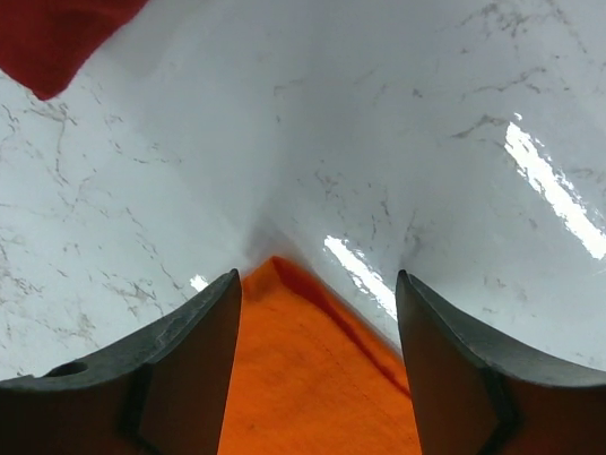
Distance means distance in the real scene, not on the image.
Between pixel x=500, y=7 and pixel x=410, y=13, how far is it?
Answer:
23 mm
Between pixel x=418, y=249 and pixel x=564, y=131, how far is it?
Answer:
55 mm
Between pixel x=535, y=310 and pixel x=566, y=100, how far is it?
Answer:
68 mm
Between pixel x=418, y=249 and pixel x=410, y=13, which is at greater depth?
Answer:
pixel x=418, y=249
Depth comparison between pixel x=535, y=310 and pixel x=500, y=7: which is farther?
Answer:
pixel x=535, y=310
